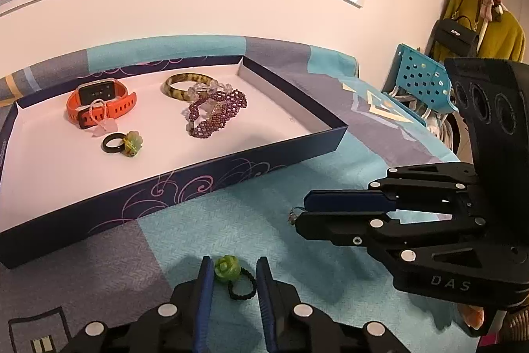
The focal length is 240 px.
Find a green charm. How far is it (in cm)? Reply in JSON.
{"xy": [227, 267], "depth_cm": 12.4}
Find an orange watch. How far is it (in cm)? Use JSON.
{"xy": [98, 107], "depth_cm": 17.9}
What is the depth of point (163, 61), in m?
0.239
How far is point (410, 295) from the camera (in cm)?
13.4
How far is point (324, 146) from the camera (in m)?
0.207
